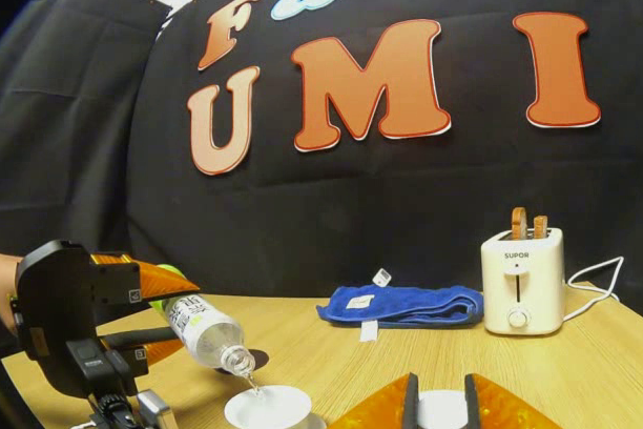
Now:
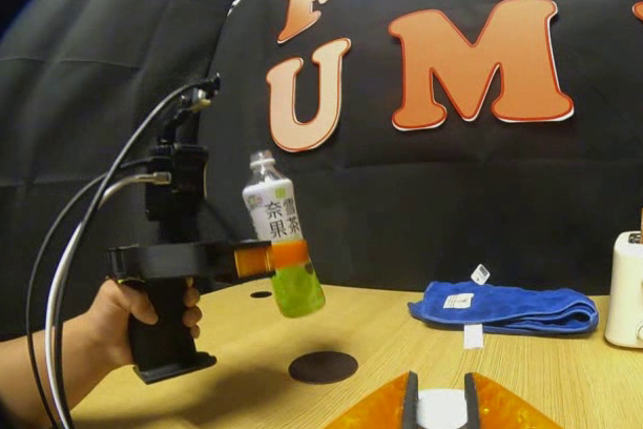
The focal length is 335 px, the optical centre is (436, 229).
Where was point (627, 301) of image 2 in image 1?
[495, 292]
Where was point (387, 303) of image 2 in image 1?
[299, 308]
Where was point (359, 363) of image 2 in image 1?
[270, 359]
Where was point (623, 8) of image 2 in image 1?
[504, 22]
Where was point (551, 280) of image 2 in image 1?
[445, 278]
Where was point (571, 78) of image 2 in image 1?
[449, 93]
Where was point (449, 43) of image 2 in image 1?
[342, 69]
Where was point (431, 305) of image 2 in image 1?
[335, 307]
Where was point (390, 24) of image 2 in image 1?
[293, 52]
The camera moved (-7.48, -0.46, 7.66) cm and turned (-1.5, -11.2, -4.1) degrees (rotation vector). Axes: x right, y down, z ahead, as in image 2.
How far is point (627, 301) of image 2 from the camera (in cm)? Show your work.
Same point in image 1: (495, 292)
Lens distortion: too large to triangulate
Depth ≈ 37.2 cm
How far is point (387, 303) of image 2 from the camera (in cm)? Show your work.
Same point in image 1: (299, 308)
Lens distortion: too large to triangulate
Depth ≈ 66.3 cm
